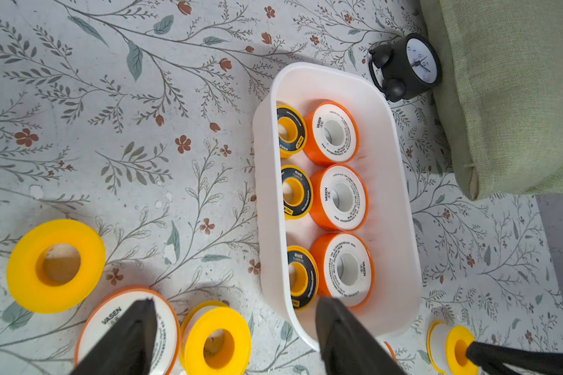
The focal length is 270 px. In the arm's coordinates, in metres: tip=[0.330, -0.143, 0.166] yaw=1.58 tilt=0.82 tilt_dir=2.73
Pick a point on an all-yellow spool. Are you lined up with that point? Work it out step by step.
All-yellow spool: at (43, 296)
Going straight down, the gripper lands at: (168, 268)
Offset right in the picture ≈ -0.086 m
Offset up in the picture ≈ -0.011 m
Picture right, in the arm's axes = (cos(yaw), sin(yaw)) = (cos(1.58), sin(1.58)) = (-0.009, 1.000)
Picture up, in the arm's axes = (-sin(yaw), cos(yaw)) = (-1.000, -0.009)
Move = offset right × picture right + offset up × picture up = -0.086 × (-0.009, 1.000) + (-0.011) × (-1.000, -0.009) = (0.012, -0.086) m
Goal = tip + move = (0.330, -0.143) + (0.012, -0.086) = (0.342, -0.229) m
Length of the move = √(0.012² + (-0.086)²) = 0.087 m
Lined up (within 0.02 m)? 0.087 ≥ 0.02, so no
